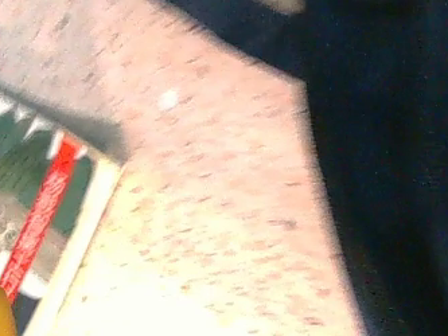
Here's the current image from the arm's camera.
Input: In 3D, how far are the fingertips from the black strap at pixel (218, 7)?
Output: 137 millimetres
